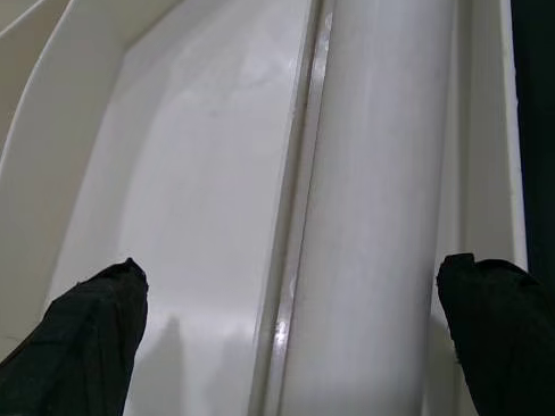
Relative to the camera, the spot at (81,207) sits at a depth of 16 cm.
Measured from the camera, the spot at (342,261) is 12 cm away.
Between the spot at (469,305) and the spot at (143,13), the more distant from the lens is the spot at (143,13).
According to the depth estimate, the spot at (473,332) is 9 cm from the camera.
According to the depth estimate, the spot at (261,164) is 17 cm from the camera.
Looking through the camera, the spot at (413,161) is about 13 cm away.
